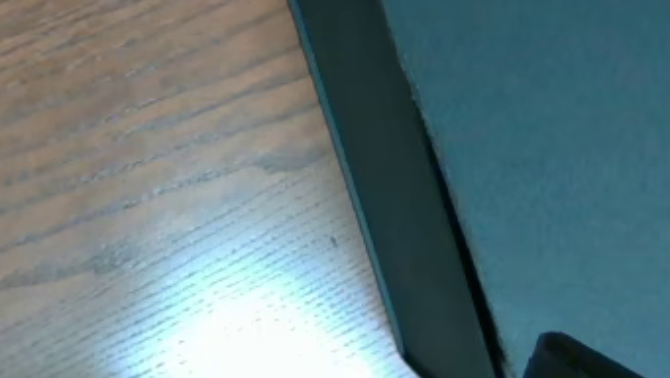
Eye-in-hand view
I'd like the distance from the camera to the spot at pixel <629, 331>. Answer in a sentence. The spot at pixel <629, 331> sits 0.213 m from the camera.
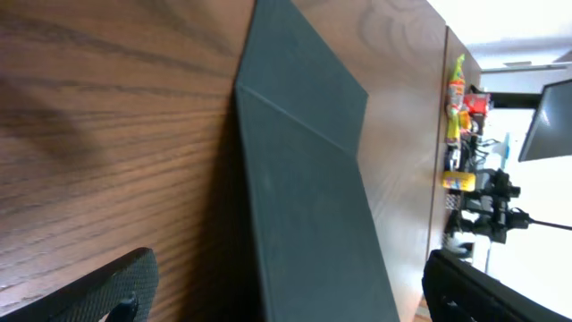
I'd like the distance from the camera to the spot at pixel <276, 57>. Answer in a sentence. The spot at pixel <276, 57> sits 0.202 m from the camera.
